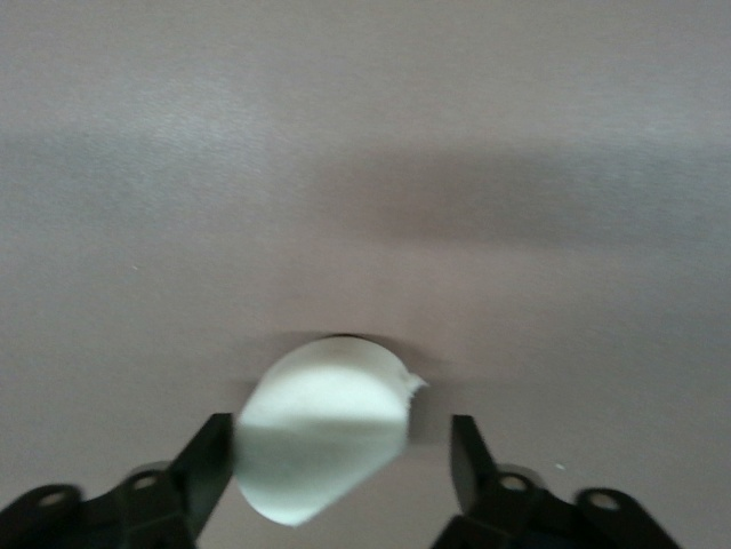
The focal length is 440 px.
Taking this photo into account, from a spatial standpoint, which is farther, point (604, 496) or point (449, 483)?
point (449, 483)

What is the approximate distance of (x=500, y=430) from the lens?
0.157 meters

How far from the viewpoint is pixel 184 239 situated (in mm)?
149

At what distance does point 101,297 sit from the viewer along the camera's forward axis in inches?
6.13

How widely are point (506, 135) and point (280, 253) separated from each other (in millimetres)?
81

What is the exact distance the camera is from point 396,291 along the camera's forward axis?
0.148m

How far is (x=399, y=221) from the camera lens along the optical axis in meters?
0.142

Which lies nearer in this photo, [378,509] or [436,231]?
[436,231]

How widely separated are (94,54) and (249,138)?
54mm

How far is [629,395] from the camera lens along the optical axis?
0.151 meters

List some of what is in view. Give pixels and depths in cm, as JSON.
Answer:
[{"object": "pale bun", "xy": [326, 429], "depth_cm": 12.7}]

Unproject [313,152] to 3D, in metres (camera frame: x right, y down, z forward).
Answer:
(-0.017, -0.040, 0.139)

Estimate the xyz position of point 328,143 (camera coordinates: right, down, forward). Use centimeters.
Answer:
(-1.3, -4.2, 13.8)

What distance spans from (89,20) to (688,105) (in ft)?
0.595

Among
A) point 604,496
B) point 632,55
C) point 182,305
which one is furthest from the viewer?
point 182,305

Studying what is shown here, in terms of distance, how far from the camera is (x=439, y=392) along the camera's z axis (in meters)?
0.156

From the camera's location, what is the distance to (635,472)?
158 millimetres

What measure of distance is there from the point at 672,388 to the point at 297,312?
0.130 m
